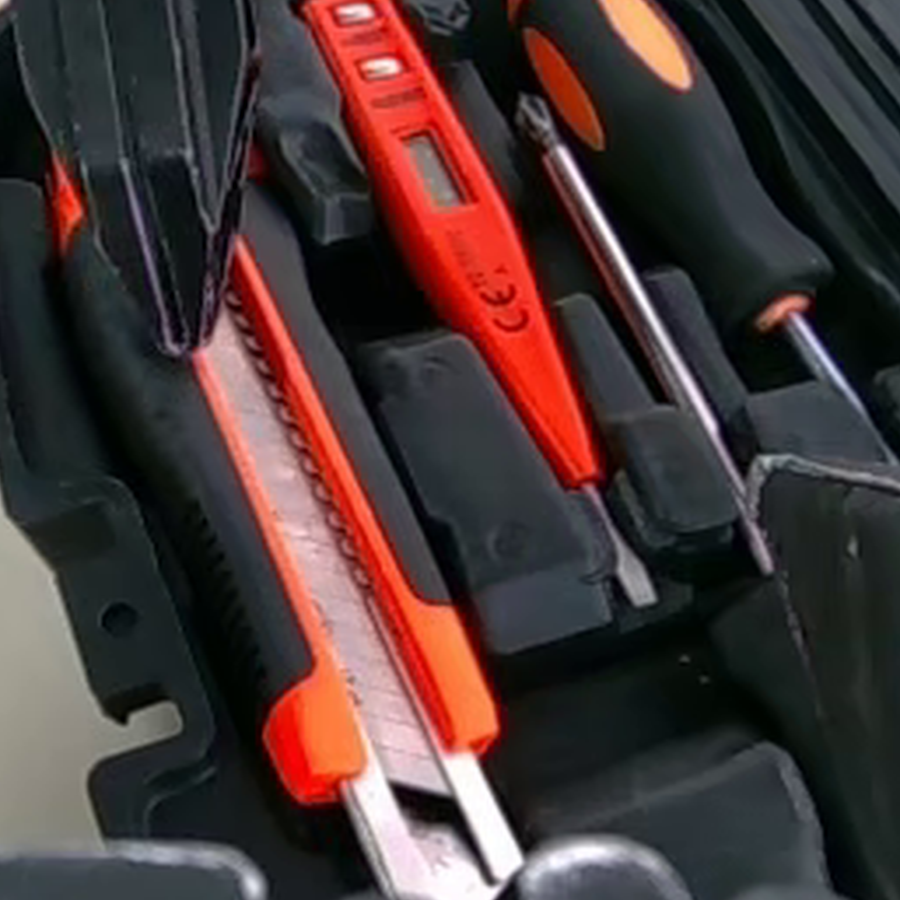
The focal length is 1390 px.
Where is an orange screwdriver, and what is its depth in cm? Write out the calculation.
Location: (439, 194)
Opposite edges: (445, 319), (532, 273)
Apparent size = √((532 - 445)² + (319 - 273)²) = 98 px
Real size ≈ 1.6 cm
Depth = focal length × real size / apparent size = 1390 × 1.6 / 98 = 22.7 cm
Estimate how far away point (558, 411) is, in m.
0.20
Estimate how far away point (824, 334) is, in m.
0.21
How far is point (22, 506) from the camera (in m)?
0.19
